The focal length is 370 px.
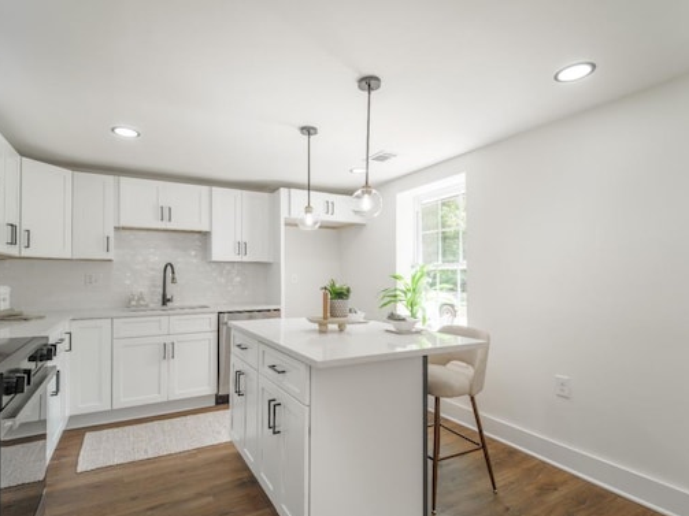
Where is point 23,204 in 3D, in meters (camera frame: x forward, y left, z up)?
(2.88, 2.55, 0.42)

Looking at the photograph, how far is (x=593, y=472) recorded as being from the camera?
7.54 ft

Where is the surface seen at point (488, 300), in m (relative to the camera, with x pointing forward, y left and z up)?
(3.07, -1.17, -0.35)

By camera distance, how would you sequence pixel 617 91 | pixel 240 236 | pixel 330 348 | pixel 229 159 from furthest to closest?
pixel 240 236 → pixel 229 159 → pixel 617 91 → pixel 330 348

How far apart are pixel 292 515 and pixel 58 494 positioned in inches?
58.3

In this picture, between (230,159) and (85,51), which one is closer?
(85,51)

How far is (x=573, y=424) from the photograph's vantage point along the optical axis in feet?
7.97

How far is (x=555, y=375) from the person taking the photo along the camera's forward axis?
2.56 m

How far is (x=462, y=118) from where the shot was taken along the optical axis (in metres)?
2.59

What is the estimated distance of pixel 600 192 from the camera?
237 cm

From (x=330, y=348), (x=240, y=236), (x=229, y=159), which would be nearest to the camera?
(x=330, y=348)

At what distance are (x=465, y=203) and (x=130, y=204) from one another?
315cm

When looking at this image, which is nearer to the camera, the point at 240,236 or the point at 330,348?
the point at 330,348

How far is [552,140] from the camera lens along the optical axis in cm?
265

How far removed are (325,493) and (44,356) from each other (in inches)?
57.3

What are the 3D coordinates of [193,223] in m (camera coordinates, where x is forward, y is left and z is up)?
(3.81, 1.57, 0.35)

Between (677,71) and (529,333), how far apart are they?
1.72m

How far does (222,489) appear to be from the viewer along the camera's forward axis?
2144 millimetres

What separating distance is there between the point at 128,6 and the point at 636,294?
2910mm

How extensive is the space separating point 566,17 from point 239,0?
133 centimetres

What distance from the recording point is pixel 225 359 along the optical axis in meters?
3.60

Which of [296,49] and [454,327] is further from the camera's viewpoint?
[454,327]

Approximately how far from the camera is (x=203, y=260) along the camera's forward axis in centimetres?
412
